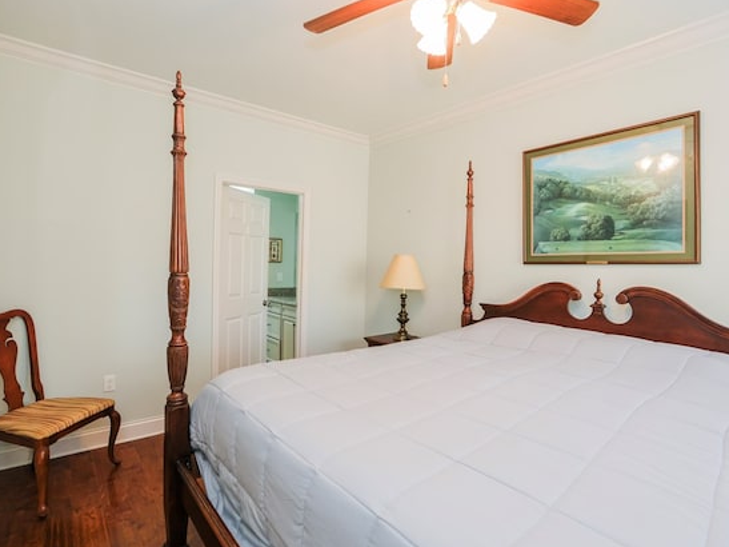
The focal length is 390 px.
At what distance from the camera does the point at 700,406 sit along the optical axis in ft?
4.26

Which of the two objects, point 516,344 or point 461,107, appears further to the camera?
point 461,107

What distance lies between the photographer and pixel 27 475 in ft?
7.47

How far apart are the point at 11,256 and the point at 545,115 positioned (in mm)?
3446

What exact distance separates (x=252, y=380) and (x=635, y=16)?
247 cm

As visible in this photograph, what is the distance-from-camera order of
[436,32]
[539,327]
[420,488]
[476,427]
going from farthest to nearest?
1. [539,327]
2. [436,32]
3. [476,427]
4. [420,488]

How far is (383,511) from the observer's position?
0.79 m

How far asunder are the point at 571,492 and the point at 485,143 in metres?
2.63

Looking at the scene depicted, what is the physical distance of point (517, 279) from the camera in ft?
9.02

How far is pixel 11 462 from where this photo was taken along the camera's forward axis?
2.35 metres

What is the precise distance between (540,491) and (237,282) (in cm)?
296

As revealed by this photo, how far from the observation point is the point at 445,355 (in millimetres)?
2006

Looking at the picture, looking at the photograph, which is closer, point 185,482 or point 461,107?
point 185,482

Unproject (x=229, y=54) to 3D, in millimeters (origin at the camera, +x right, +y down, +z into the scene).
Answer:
(-817, -1330, 2372)

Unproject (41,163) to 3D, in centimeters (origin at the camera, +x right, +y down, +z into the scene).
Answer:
(-195, -67, 239)

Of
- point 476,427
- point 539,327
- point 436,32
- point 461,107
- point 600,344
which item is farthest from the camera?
point 461,107

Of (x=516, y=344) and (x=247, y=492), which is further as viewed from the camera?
(x=516, y=344)

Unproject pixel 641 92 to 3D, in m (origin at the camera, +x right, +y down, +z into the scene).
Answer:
(1.57, -1.03, 2.20)

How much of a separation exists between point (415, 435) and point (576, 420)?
51cm

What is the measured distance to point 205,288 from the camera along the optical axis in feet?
9.95

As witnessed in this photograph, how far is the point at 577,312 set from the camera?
243cm

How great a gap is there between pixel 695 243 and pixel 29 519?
3545mm

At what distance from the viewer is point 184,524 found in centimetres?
164
